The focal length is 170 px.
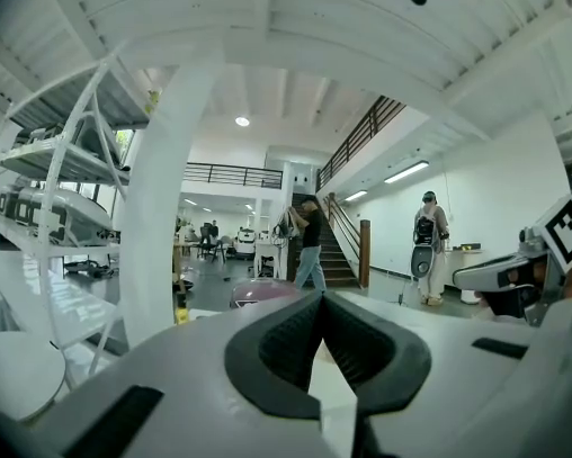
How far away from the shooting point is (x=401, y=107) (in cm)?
195.7

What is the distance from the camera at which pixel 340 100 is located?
5.10 metres

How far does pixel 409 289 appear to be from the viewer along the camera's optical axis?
8.014ft

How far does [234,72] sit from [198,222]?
5746 millimetres

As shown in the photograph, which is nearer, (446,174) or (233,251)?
(446,174)

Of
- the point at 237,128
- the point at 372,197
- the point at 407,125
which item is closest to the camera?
the point at 407,125

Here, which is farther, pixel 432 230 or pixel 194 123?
pixel 432 230

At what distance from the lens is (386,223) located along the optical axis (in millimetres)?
3935

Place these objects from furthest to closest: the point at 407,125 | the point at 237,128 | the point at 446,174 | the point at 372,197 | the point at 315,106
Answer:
the point at 237,128
the point at 315,106
the point at 372,197
the point at 446,174
the point at 407,125

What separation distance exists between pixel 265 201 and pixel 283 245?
4180mm

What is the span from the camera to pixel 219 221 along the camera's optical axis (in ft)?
23.14

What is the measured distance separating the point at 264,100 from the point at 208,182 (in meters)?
3.92

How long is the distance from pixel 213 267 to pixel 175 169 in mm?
3737

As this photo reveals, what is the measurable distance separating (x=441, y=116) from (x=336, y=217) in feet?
11.73

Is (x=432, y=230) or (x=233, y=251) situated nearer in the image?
(x=432, y=230)

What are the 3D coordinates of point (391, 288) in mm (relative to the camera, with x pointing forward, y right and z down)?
(2607, 1828, 1123)

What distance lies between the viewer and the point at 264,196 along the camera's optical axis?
6.62m

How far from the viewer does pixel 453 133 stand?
157.2 cm

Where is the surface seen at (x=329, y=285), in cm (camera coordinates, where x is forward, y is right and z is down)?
(297.2, 76.3, 104.2)

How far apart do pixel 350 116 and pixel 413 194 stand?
15.819 feet

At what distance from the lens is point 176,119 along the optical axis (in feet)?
2.79

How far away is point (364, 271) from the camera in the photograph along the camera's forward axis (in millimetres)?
2869

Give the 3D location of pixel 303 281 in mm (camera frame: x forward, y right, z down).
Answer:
(2282, 224, 727)
